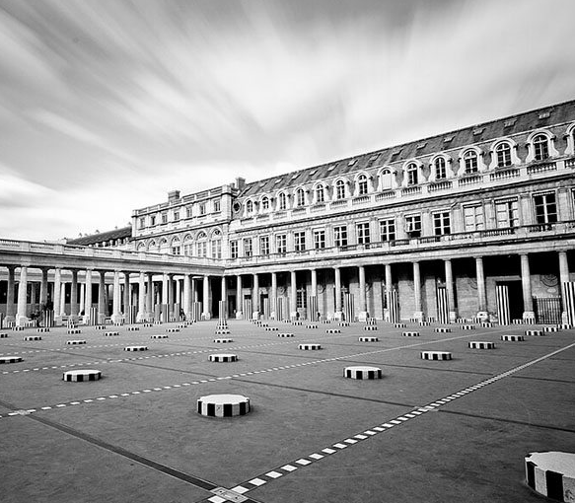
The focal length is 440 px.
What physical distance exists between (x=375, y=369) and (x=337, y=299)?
35596 millimetres

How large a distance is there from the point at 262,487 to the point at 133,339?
877 inches

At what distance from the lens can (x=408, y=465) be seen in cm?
540

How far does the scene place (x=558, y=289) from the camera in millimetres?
35180

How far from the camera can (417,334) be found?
2605 centimetres

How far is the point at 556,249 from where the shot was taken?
1302 inches

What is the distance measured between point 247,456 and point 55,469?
90.8 inches

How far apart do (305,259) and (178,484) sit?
148ft

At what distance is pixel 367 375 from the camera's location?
11368 millimetres

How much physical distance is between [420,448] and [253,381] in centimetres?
610

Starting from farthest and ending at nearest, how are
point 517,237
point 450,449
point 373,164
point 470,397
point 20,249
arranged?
point 373,164 → point 20,249 → point 517,237 → point 470,397 → point 450,449

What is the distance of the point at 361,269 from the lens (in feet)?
147

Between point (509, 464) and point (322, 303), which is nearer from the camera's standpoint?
point (509, 464)

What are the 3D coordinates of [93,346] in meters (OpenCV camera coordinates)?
(-9.26, 4.54, 21.68)

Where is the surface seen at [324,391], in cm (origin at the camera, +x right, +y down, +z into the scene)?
(86, 315, 996)

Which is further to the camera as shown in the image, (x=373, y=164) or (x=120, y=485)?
(x=373, y=164)

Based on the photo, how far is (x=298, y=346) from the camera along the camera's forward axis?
19.7m

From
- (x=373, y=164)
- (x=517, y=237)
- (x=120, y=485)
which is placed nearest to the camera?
(x=120, y=485)

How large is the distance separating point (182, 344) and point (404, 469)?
1793 centimetres

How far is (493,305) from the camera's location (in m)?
38.8

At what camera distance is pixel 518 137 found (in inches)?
1494

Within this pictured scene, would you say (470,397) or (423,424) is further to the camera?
(470,397)

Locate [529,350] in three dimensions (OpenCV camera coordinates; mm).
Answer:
(9638, 3951, 17086)
